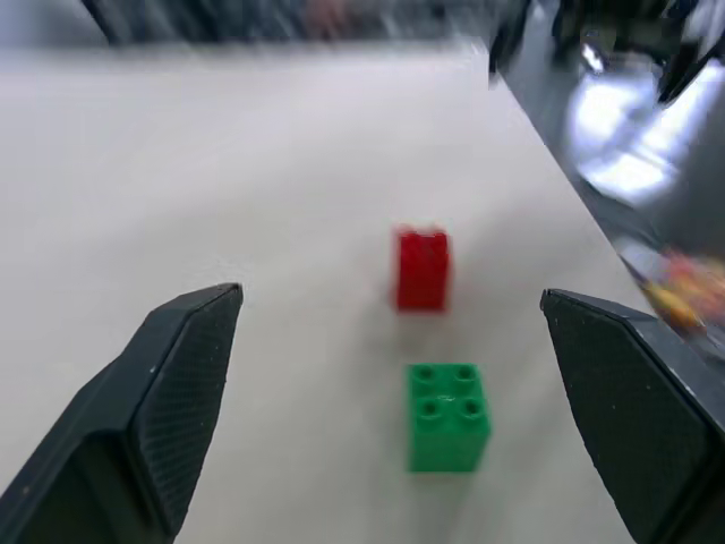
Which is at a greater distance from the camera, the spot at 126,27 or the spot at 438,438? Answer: That's the spot at 126,27.
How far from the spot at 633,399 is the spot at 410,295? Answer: Just about 196 mm.
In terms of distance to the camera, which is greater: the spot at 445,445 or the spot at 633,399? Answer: That would be the spot at 445,445.
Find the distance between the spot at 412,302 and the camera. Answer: About 266 mm.
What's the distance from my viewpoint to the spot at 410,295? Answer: 264 mm from the camera.
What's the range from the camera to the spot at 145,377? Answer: The spot at 145,377 sits about 61 mm away.
